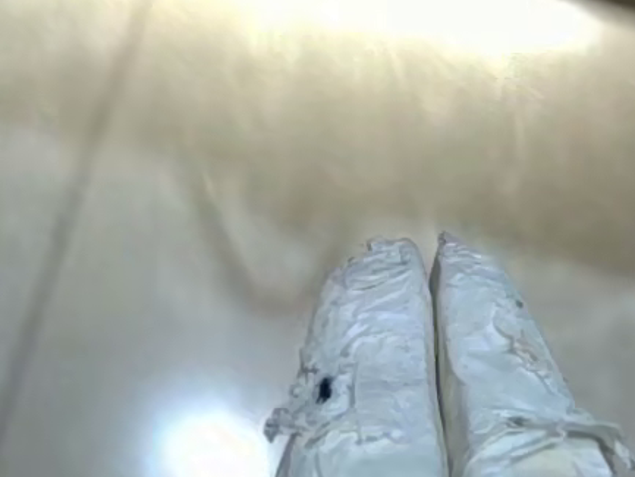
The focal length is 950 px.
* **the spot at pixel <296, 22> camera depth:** 73.7 centimetres
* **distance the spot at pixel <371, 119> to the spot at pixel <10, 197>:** 26.3 centimetres
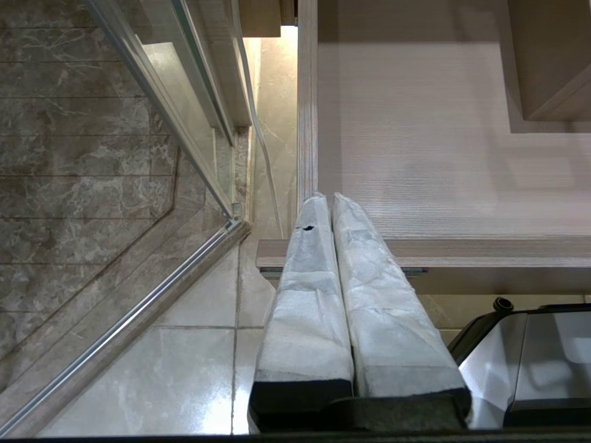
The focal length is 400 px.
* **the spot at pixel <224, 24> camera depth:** 46.3 centimetres
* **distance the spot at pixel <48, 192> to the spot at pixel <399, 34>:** 61.1 centimetres
